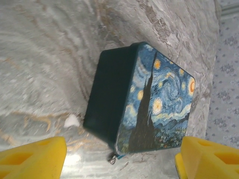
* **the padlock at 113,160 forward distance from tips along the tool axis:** 4 in
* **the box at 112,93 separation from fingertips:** 3 in
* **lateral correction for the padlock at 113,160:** left
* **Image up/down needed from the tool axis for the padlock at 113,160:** down
